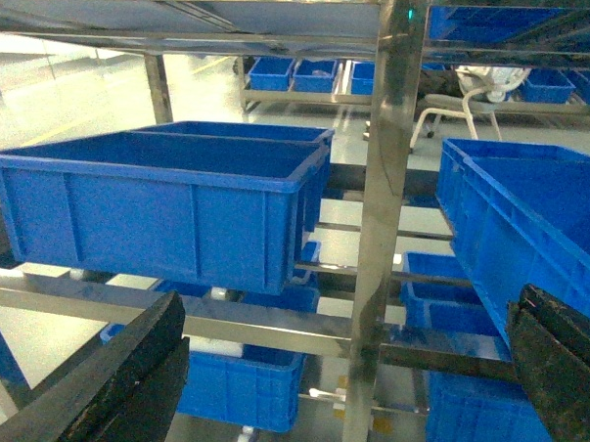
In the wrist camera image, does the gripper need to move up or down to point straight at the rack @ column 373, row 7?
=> Up.
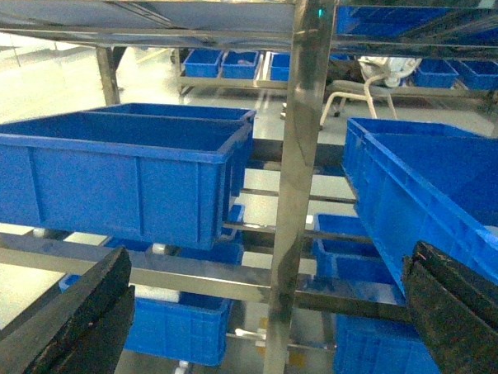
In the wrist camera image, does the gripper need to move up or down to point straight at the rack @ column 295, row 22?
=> Up.
